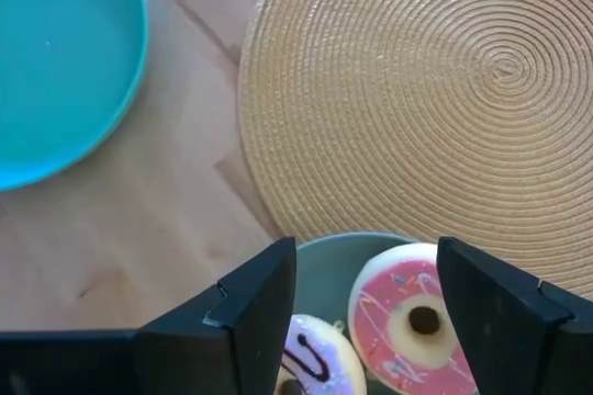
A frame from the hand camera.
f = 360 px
alignment offset from the tool axis to the grey-blue plate at <333, 258> = 1.6cm left / 5.4cm down.
Image up/down needed from the gripper axis for the pink donut at <414, 319> = Down.
the white-purple donut at <311, 362> sideways distance from gripper = 2.6cm left.
the pink donut at <414, 319> left/right of gripper = Right.
fingers to the white-purple donut at <311, 362> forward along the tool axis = 4.2cm.
approach-axis distance from the gripper tips to the grey-blue plate at <333, 258> = 9.3cm.
